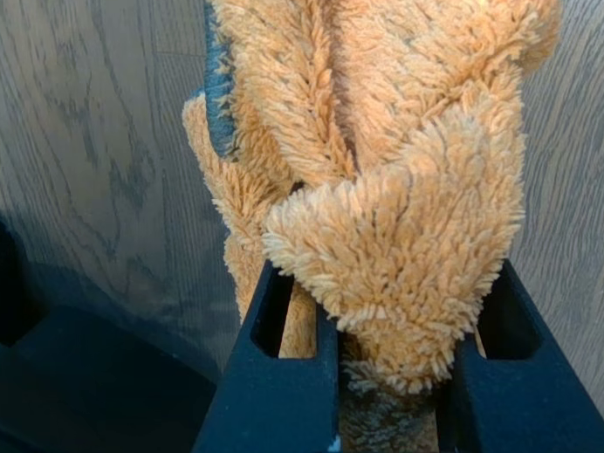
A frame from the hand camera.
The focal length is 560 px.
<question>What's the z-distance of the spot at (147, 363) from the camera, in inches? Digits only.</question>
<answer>19.7</answer>
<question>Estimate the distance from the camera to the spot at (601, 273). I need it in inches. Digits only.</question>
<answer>19.2</answer>
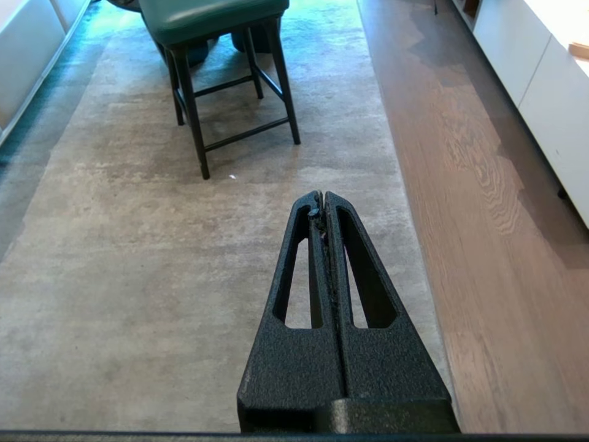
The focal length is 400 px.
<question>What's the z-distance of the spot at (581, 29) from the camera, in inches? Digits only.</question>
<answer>48.7</answer>
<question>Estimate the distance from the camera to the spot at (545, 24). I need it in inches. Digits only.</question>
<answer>53.2</answer>
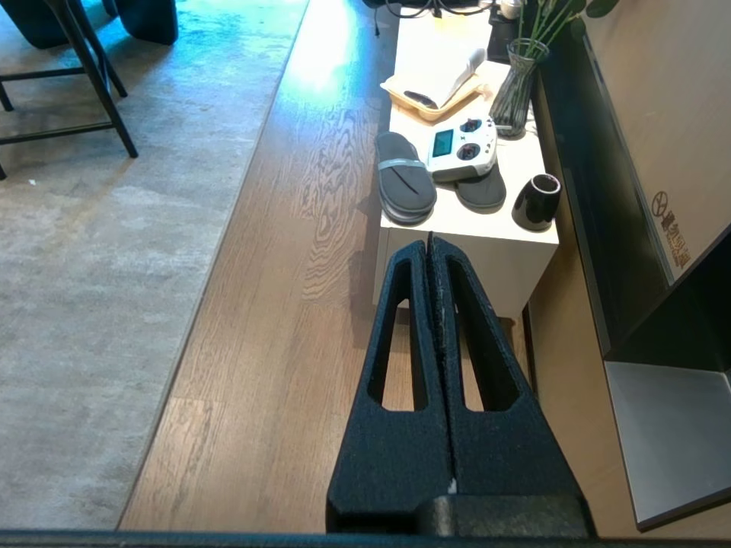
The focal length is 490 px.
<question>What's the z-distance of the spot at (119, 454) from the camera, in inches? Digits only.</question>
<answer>43.8</answer>
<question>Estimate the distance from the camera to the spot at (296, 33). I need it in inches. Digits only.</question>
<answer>88.5</answer>
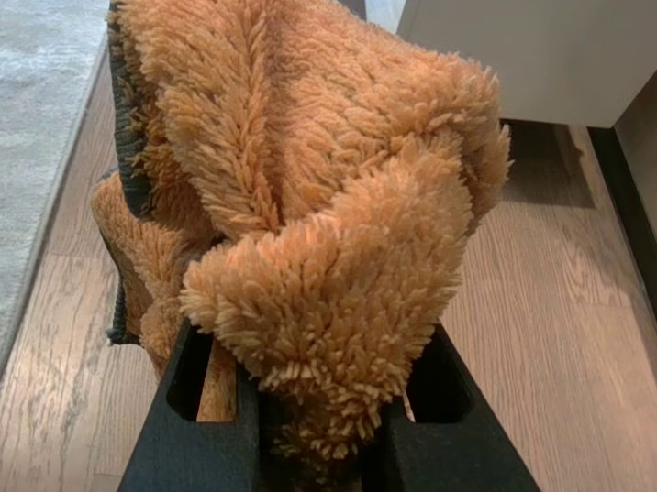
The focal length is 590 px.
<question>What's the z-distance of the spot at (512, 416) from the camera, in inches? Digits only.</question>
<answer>32.3</answer>
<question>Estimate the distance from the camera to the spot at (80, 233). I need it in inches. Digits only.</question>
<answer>33.1</answer>
